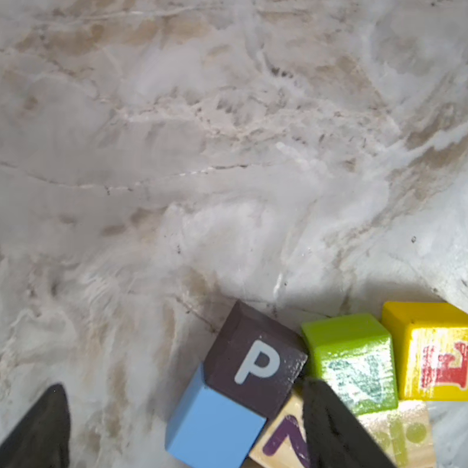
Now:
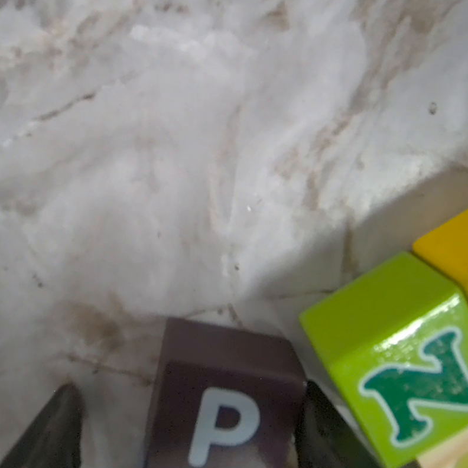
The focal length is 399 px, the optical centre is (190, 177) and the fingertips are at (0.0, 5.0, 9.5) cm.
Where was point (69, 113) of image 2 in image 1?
[230, 170]
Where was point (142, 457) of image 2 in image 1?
[199, 372]
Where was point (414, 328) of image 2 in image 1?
[364, 345]
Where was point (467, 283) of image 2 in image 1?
[399, 332]
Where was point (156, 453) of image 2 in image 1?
[216, 366]
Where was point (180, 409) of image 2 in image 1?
[238, 345]
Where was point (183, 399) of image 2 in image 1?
[241, 340]
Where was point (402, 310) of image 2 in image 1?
[360, 334]
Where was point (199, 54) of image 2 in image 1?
[305, 167]
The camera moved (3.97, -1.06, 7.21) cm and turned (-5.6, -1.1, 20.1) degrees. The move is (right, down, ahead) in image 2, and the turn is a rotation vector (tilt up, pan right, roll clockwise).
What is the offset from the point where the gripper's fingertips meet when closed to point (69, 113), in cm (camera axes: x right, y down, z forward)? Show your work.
Same point in image 1: (230, 170)
Lens distortion: small
Corrected for the turn = (230, 170) rotated by (5.6, 1.1, -20.1) degrees = (226, 117)
Parallax in x = 226 − 69 = 157 px
Pixels from centre = 226 − 190 = 36 px
Depth = (focal length × move right − pixels from centre × move ahead) ÷ parallax = (399 × 3.97 − 36 × 7.21) ÷ 157 = (1584.03 − 259.56) ÷ 157 = 1324.47 ÷ 157 = 8.4 cm
Right of the camera = (x − centre x) × depth ÷ focal length = (69 − 190) × 8.4 ÷ 399 = -2.5 cm
Down from the camera = (y − centre y) × depth ÷ focal length = (113 − 177) × 8.4 ÷ 399 = -1.3 cm
Offset = (right, down, depth) − fingertips = (-2.5, -1.3, 8.4) − (0.0, 5.0, 9.5) = (-2.5, -6.3, -1.1) cm
Between the fingers? no
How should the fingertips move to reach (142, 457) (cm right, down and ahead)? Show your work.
Same point in image 1: (199, 372)
Lens distortion: small
Corrected for the turn = (199, 372) rotated by (5.6, 1.1, -20.1) degrees = (263, 311)
Parallax in y = 311 − 457 = -146 px
Pixels from centre = 311 − 177 = 134 px
Depth = (focal length × move down − pixels from centre × move ahead) ÷ parallax = (399 × (-1.06) − 134 × 7.21) ÷ (-146) = (-422.94 − 966.14) ÷ (-146) = -1389.08 ÷ (-146) = 9.5 cm
Right of the camera ≈ -1.1 cm
Down from the camera ≈ 6.2 cm
Offset = (right, down, depth) − fingertips = (-1.1, 6.2, 9.5) − (0.0, 5.0, 9.5) = (-1.1, 1.2, 0.0) cm
Between the fingers? maybe
